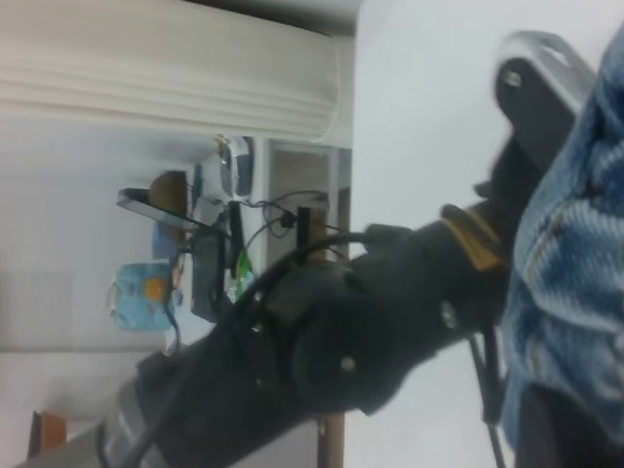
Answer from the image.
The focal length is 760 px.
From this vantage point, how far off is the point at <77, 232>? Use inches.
119.5 inches
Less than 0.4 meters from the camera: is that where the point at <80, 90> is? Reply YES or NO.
NO
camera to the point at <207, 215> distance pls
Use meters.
2.255 meters
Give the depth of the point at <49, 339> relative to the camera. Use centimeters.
307.1 centimeters
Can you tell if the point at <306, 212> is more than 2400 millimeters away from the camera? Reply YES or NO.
NO
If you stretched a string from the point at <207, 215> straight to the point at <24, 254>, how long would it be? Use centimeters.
110.5 centimeters
